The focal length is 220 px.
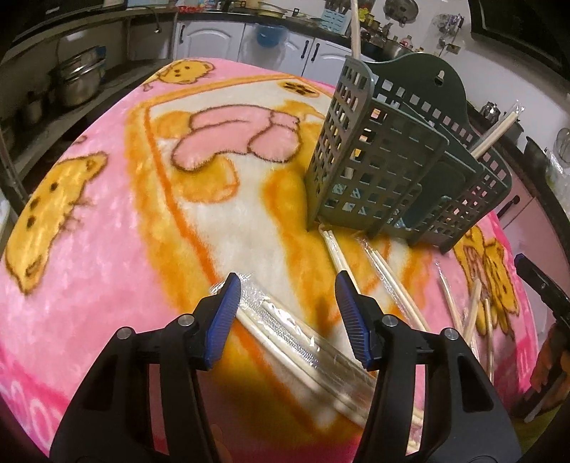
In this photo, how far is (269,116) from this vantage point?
0.272 metres

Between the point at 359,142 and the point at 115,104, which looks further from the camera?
the point at 115,104

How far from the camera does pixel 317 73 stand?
1.093 meters

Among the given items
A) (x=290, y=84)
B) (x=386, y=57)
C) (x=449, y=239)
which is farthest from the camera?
(x=386, y=57)

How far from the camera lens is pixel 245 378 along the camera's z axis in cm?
9.6

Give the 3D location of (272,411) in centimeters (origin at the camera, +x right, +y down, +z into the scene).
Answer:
(-0.6, 9.9, 8.7)

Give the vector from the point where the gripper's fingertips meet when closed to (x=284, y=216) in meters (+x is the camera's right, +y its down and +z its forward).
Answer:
(0.000, -0.043, 0.040)

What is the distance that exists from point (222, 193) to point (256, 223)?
38mm

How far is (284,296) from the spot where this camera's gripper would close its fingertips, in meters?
0.008

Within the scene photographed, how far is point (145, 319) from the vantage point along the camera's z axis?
0.098m

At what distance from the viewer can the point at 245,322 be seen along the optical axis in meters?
0.114

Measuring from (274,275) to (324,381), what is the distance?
0.075 meters

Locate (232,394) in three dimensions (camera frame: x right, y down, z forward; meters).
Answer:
(-0.027, 0.088, 0.088)

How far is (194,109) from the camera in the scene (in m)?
0.244

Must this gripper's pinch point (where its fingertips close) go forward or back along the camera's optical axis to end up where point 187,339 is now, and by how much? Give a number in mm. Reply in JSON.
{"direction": "back", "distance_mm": 66}

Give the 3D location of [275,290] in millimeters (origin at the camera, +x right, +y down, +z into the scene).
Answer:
(-6, 39, 133)

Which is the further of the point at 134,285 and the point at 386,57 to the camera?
the point at 386,57

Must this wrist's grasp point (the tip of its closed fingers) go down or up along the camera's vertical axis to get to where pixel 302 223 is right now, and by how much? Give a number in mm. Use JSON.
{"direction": "up", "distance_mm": 38}

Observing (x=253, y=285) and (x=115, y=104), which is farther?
(x=115, y=104)

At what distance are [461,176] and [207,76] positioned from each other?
45.1 cm

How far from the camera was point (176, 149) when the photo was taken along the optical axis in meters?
0.188

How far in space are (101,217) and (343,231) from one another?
0.195 metres

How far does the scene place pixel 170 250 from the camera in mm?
129

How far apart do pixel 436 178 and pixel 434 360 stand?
14.1 cm

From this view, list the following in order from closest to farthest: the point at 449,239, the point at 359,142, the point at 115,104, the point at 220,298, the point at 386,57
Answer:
the point at 220,298, the point at 359,142, the point at 449,239, the point at 115,104, the point at 386,57

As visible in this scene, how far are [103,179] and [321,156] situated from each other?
19.4 centimetres

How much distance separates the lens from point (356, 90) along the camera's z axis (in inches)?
4.12
